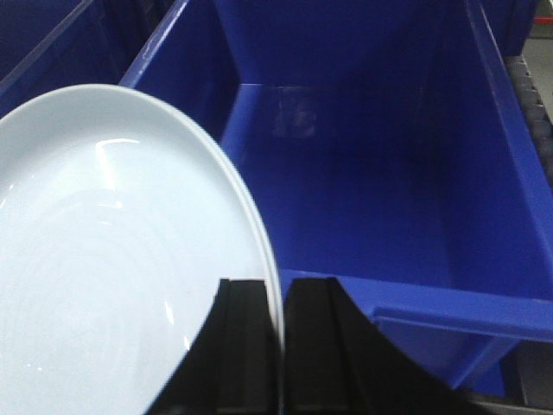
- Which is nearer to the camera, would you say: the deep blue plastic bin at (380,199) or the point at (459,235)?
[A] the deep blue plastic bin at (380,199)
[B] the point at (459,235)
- [B]
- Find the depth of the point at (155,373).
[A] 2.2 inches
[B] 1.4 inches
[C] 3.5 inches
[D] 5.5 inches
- [D]
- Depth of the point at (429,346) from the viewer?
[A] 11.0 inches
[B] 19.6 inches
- [A]
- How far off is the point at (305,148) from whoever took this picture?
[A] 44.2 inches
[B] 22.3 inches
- [B]
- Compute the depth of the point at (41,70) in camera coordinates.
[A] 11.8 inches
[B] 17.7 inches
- [B]
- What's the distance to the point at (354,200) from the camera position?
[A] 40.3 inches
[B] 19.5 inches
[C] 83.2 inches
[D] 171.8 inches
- [B]
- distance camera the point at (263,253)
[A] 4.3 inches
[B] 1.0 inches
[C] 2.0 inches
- [A]
